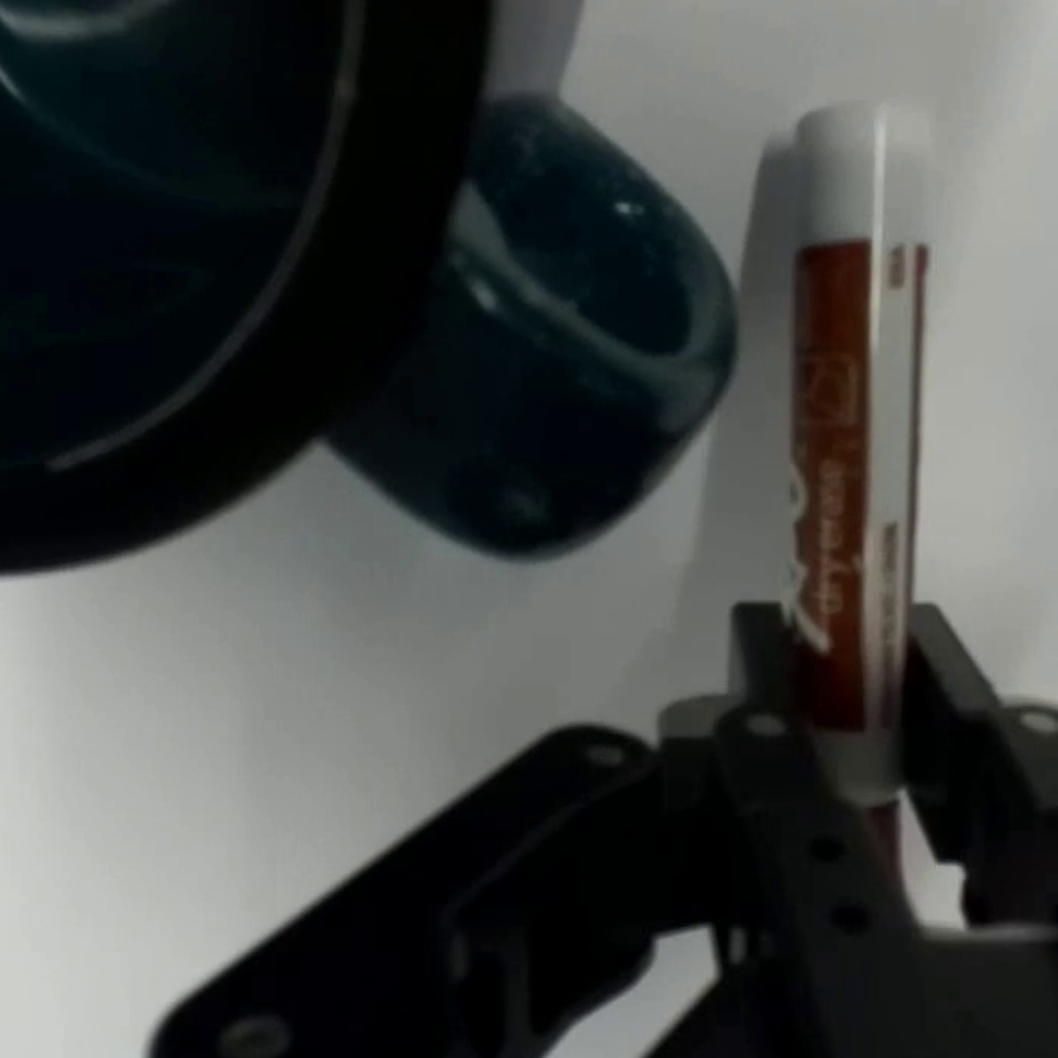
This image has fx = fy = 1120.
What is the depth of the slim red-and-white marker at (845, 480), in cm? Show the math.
Real span ≈ 1.6 cm
Endpoints: (792, 479), (915, 483)
Span in the image = √((915 − 792)² + (483 − 479)²) = 123 px
Distance = focal length × real span ÷ span in the image = 1120 × 1.6 ÷ 123 = 14.6 cm
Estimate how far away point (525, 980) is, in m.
0.11
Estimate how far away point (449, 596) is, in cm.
19.7
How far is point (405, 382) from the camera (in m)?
0.09
